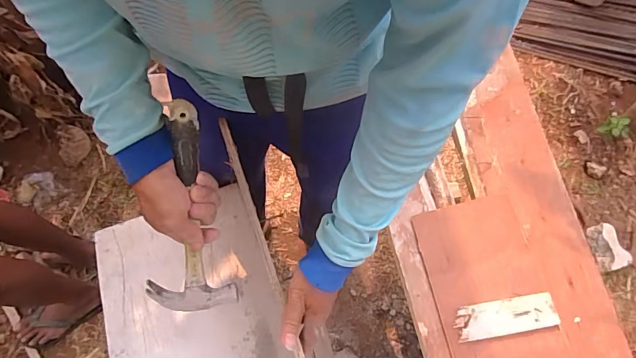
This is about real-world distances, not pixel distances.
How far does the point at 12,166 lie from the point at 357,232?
1.411 metres

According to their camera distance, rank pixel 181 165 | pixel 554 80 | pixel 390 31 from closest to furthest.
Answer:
pixel 390 31
pixel 181 165
pixel 554 80

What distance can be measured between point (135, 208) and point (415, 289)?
996 mm

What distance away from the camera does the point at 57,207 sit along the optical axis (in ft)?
4.384

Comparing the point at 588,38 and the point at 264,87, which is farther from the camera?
the point at 588,38

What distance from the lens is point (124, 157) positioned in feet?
1.334

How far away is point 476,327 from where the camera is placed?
0.743m

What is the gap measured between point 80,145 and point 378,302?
114.0 centimetres

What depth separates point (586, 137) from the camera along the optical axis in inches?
59.74

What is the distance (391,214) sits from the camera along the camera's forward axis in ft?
1.462

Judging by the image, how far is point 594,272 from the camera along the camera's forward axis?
0.823 metres

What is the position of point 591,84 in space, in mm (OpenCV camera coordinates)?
(1098, -382, 1614)

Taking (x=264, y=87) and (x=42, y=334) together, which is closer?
(x=264, y=87)

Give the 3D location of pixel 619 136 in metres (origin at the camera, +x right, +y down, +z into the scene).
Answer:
(1.127, -0.160, 1.502)

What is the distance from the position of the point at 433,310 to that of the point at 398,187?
18.48 inches

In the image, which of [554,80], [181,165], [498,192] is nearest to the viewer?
[181,165]

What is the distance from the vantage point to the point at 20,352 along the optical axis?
1160 mm

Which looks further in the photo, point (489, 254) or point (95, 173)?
point (95, 173)

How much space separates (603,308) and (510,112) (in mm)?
463

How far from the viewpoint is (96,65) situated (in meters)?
0.386

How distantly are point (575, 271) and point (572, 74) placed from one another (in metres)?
1.131

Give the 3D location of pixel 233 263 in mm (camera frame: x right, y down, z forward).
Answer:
(-163, 163, 767)

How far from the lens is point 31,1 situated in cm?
36.0
